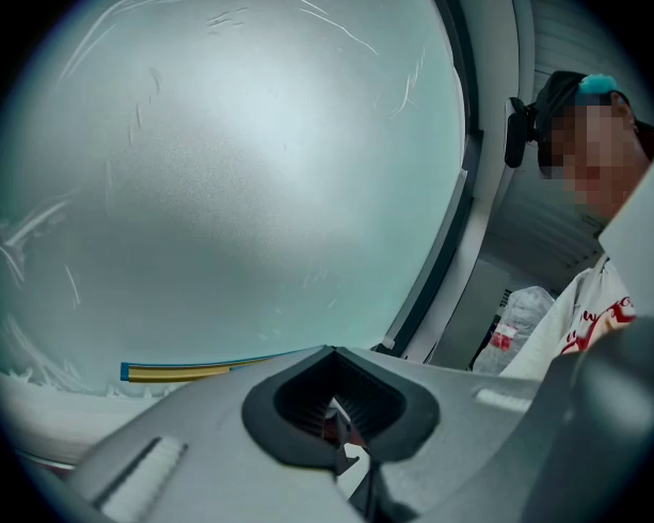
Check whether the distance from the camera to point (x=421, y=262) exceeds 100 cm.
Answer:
nope
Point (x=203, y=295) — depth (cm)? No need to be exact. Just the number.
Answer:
13
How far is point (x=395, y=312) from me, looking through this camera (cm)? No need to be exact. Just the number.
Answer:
78
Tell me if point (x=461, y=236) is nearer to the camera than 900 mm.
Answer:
nope
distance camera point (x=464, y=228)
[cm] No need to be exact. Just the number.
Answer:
149
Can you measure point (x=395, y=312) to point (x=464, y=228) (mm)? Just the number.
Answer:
1565
